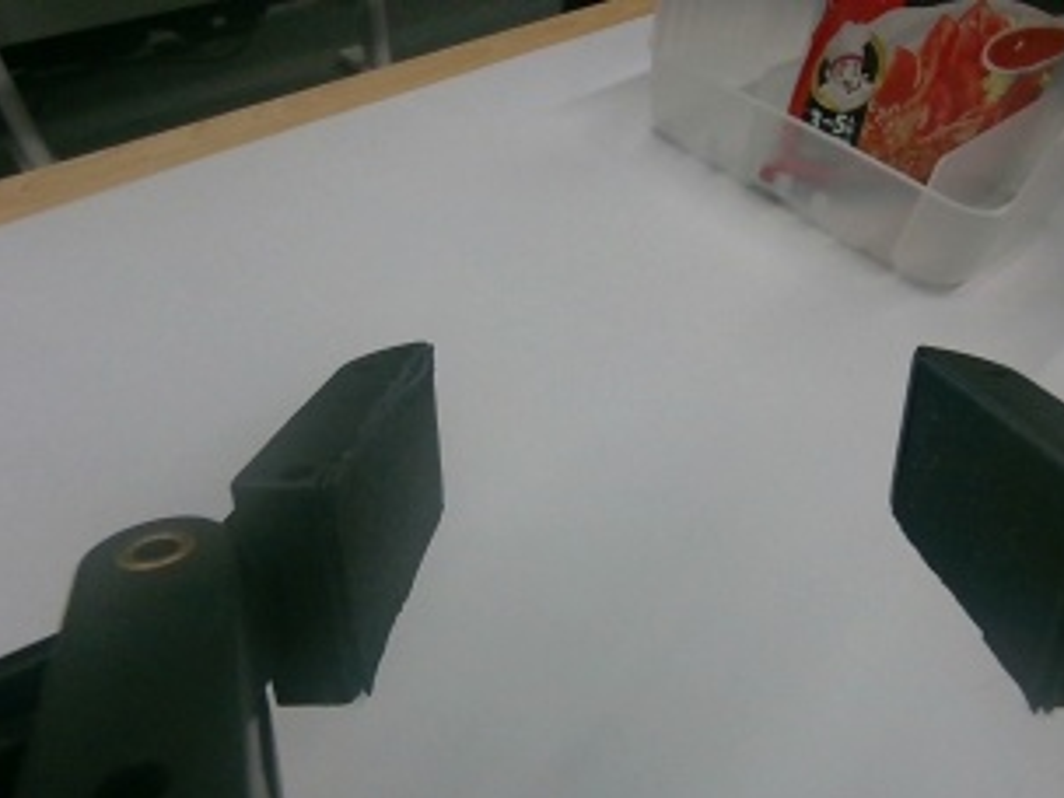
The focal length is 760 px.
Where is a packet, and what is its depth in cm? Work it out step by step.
Position in the image: (925, 68)
Edge pixels: (796, 91), (1041, 91)
Size in pixels = 1041 − 796 = 245 px
Physical size ≈ 12.0 cm
Depth = focal length × physical size / size in pixels = 760 × 12.0 / 245 = 37.2 cm
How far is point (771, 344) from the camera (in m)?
0.346
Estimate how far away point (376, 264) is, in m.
0.362
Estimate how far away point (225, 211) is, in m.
0.381
